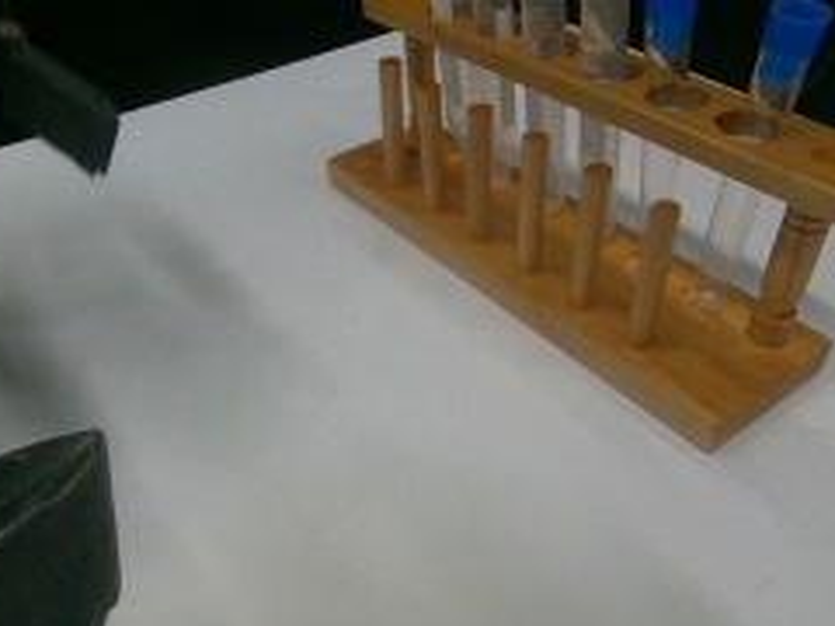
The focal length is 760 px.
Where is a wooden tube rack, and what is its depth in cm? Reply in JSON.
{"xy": [708, 366], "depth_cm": 26.7}
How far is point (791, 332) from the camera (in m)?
0.278
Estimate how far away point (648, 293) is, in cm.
25.7
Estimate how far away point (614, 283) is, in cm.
30.3
